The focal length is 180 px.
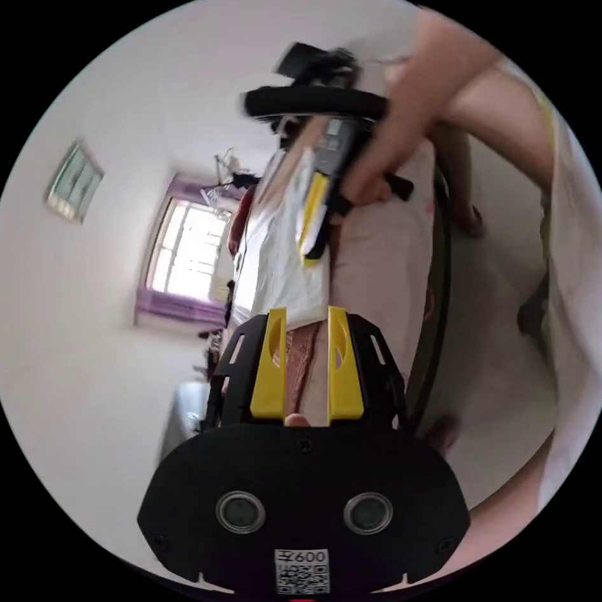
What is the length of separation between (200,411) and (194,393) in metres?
0.49

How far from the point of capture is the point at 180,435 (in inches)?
54.53

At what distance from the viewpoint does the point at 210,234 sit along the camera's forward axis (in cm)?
507.4

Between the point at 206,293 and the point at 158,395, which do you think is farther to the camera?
the point at 206,293

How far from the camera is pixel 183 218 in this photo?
461.9 centimetres

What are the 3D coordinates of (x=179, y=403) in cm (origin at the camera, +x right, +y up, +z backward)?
(-171.8, -141.2, -193.0)

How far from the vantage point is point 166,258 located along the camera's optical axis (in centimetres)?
456.2

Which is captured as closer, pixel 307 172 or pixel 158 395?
pixel 307 172

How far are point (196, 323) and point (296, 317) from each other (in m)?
5.25

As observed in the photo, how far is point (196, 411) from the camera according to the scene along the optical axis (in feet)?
6.07

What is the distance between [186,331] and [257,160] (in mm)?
5132

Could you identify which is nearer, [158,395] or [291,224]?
[291,224]

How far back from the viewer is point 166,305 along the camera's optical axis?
4331mm

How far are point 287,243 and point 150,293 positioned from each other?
18.329 ft

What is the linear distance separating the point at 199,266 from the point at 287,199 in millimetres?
5342

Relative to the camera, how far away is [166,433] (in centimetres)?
135.7

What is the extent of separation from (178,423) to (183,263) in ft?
15.44

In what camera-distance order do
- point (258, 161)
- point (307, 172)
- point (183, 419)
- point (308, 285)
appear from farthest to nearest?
point (258, 161) → point (183, 419) → point (307, 172) → point (308, 285)

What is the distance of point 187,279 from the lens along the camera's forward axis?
489.9 cm

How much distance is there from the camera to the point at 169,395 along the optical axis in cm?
210.2

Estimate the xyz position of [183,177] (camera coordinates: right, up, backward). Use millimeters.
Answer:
(-3670, 3869, -4134)

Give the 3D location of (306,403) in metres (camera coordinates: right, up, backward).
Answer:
(0.011, -0.215, -0.341)

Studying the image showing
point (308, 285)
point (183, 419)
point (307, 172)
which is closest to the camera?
point (308, 285)
